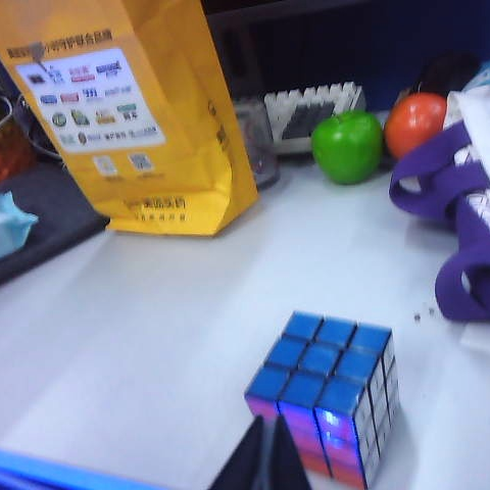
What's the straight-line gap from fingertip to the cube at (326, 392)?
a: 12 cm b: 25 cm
a
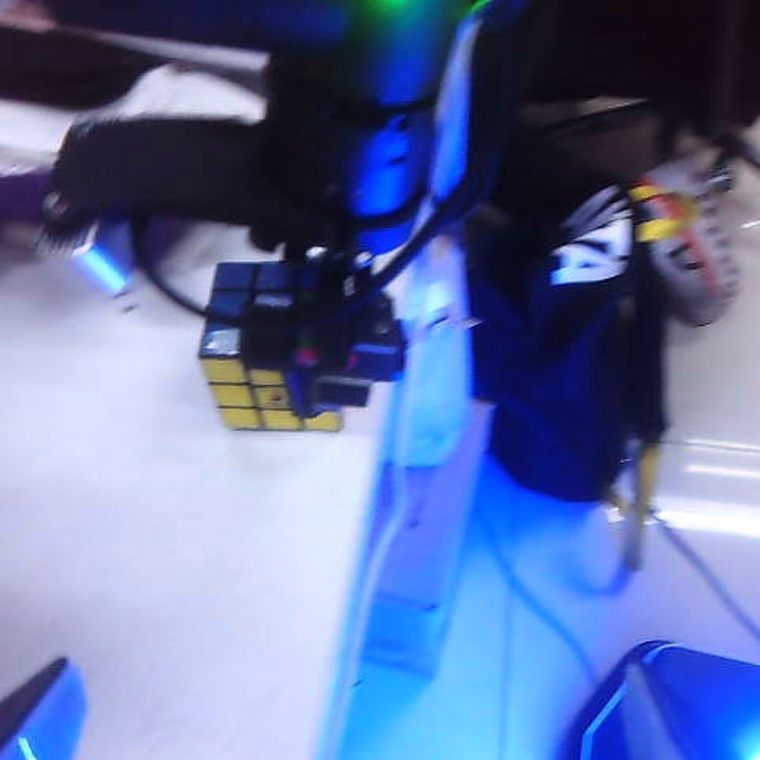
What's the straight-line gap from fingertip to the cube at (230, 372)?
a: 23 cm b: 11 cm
a
